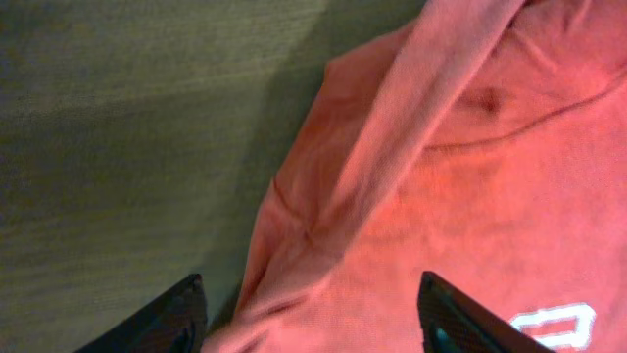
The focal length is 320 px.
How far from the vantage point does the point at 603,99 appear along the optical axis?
0.154 metres

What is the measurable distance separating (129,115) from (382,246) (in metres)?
0.142

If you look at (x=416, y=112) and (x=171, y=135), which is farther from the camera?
(x=171, y=135)

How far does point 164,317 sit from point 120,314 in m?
0.112

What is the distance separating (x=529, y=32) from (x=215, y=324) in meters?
0.210

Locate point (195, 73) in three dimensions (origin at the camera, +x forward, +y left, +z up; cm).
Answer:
(16.1, 6.0, 5.3)

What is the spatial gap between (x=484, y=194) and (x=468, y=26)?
0.248 feet

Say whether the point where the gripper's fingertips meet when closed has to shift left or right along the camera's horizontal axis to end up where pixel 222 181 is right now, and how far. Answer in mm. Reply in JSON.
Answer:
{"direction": "left", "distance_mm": 44}

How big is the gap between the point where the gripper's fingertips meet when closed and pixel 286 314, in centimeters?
6.3

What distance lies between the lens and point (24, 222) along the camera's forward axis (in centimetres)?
15.9

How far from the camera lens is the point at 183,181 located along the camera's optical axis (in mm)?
158

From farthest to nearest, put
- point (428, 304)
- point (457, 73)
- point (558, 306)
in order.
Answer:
point (558, 306) > point (457, 73) > point (428, 304)

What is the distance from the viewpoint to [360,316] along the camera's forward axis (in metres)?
0.151

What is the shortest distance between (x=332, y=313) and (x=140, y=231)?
0.336 feet

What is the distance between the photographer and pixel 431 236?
0.494 ft

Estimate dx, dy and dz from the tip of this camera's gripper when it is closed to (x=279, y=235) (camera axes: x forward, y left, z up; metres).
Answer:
(0.054, 0.015, 0.006)

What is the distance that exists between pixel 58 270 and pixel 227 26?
14.9 centimetres

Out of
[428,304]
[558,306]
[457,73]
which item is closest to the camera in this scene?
[428,304]

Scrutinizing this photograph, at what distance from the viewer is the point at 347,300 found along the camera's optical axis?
0.496ft

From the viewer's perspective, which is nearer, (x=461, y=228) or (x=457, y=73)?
(x=457, y=73)

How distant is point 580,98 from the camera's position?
0.154m

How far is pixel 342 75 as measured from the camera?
0.152 meters

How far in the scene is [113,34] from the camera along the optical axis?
16.4 cm

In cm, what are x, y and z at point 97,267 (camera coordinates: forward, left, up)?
(15.7, 10.8, -4.5)

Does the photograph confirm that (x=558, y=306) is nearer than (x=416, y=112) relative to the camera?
No

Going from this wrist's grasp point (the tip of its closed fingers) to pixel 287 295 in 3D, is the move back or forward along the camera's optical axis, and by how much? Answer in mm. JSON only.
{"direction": "forward", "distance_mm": 46}

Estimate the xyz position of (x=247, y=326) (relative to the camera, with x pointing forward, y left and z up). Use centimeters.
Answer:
(14.6, 3.1, -6.8)
